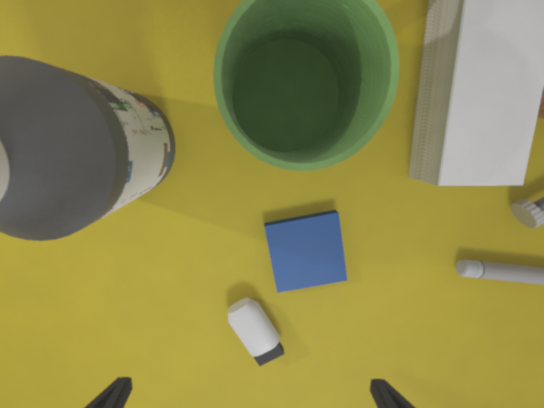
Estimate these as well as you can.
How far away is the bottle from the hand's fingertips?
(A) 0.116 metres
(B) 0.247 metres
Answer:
(A) 0.116 metres
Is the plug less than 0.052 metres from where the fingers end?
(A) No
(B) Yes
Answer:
(A) No
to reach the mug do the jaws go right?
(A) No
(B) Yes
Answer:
(B) Yes
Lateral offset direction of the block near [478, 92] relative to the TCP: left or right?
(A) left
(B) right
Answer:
(B) right
